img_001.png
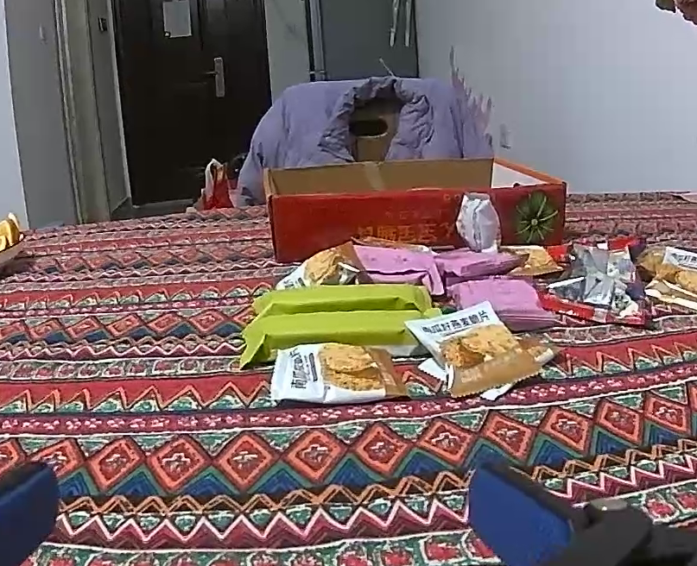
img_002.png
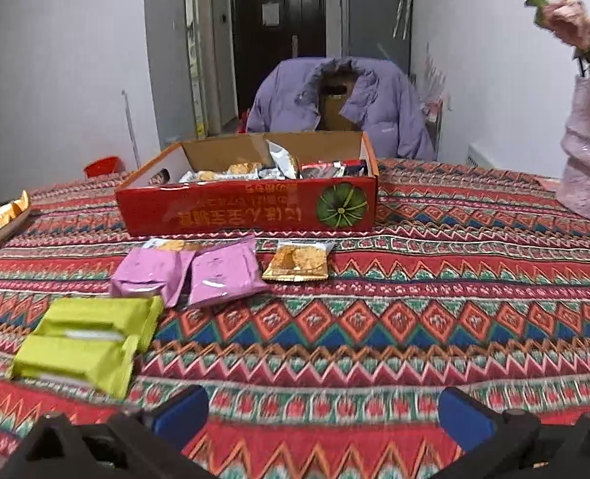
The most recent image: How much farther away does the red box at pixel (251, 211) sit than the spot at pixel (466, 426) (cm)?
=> 33.2 cm
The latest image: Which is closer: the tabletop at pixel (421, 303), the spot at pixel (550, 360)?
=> the spot at pixel (550, 360)
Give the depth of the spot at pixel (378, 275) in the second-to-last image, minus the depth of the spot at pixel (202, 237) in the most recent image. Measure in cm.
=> 10.6 cm
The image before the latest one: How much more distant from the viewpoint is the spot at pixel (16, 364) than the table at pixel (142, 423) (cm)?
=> 7.5 cm
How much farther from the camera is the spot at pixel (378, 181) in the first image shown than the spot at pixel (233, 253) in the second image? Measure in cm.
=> 52.2 cm
